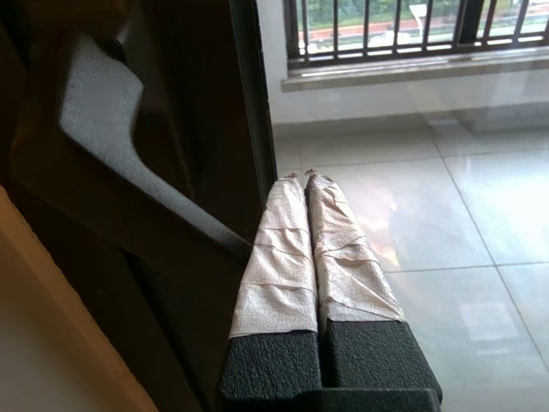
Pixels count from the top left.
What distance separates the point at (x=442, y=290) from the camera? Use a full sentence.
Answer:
The camera is separated from the point at (x=442, y=290) by 1.30 m.
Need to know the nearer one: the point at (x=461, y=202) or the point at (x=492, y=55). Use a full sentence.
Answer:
Comparing the point at (x=461, y=202) and the point at (x=492, y=55), the smaller distance from the camera belongs to the point at (x=461, y=202).
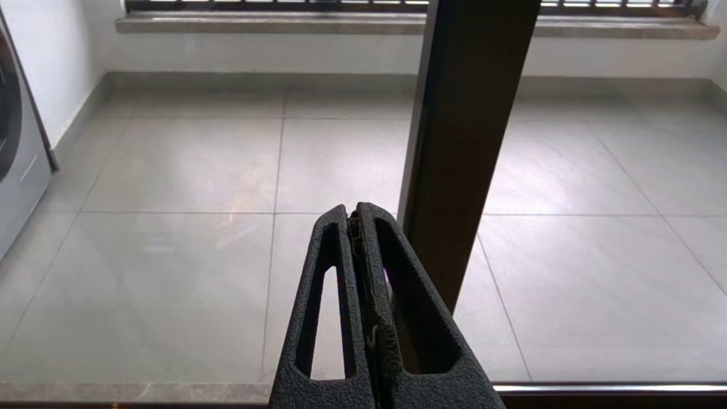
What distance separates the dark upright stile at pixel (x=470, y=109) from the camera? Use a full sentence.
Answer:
The camera is separated from the dark upright stile at pixel (x=470, y=109) by 0.53 m.
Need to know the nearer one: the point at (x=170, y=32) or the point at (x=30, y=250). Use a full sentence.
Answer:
Comparing the point at (x=170, y=32) and the point at (x=30, y=250), the smaller distance from the camera belongs to the point at (x=30, y=250).
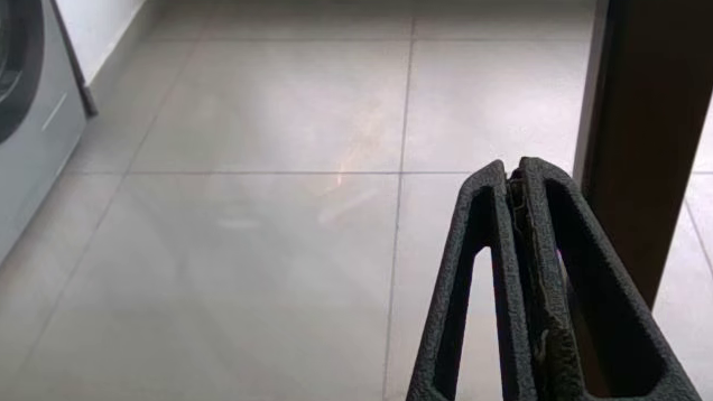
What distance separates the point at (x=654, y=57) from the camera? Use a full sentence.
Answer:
The camera is separated from the point at (x=654, y=57) by 0.51 m.
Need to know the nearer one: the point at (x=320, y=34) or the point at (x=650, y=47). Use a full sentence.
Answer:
Comparing the point at (x=320, y=34) and the point at (x=650, y=47), the smaller distance from the camera belongs to the point at (x=650, y=47).
